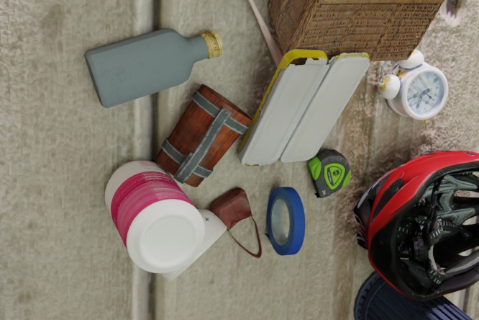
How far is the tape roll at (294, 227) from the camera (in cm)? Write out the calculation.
Edge pixels: (285, 187), (285, 255)
Real size ≈ 9.6 cm
Size in the image = 255 − 187 = 68 px
Focal length ≈ 660 px
Distance from the camera = focal length × real size / size in the image = 660 × 9.6 / 68 = 93.2 cm
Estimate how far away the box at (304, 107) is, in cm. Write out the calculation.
Edge pixels: (241, 163), (368, 55)
Real size ≈ 22.0 cm
Size in the image = √((368 − 241)² + (163 − 55)²) = 167 px
Distance from the camera = focal length × real size / size in the image = 660 × 22.0 / 167 = 86.9 cm
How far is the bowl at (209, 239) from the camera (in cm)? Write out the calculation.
Edge pixels: (218, 217), (161, 274)
Real size ≈ 10.6 cm
Size in the image = √((218 − 161)² + (274 − 217)²) = 81 px
Distance from the camera = focal length × real size / size in the image = 660 × 10.6 / 81 = 86.4 cm
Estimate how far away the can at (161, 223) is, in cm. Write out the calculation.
Edge pixels: (115, 170), (186, 262)
Real size ≈ 13.9 cm
Size in the image = √((186 − 115)² + (262 − 170)²) = 116 px
Distance from the camera = focal length × real size / size in the image = 660 × 13.9 / 116 = 79.1 cm
